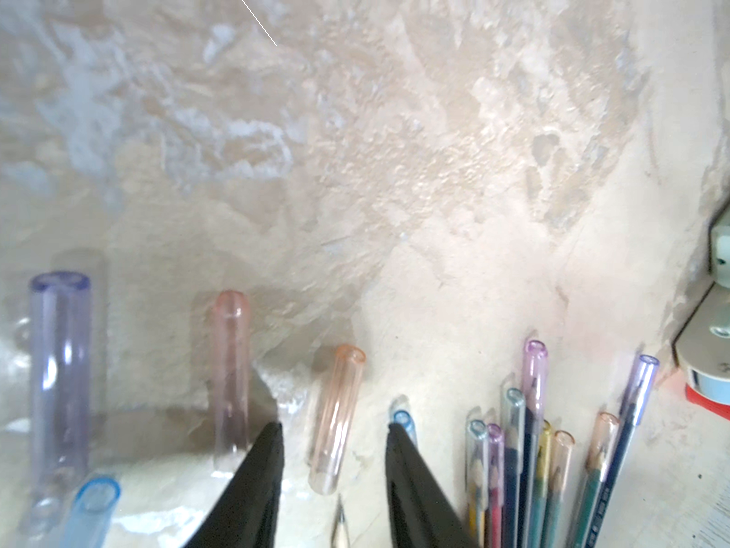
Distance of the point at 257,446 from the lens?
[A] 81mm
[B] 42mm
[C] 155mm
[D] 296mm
A
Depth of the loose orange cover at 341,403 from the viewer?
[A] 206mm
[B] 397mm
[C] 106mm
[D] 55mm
C
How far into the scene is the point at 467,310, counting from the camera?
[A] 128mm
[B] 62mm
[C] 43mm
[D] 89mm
A
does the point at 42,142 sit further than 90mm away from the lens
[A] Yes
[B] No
B
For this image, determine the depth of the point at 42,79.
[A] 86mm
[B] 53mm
B
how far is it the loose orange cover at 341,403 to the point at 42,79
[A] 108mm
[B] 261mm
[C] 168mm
A
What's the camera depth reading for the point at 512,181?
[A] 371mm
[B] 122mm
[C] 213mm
B
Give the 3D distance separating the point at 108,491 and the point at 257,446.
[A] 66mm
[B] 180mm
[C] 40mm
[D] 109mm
C
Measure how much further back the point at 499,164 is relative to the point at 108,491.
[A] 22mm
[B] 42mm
B
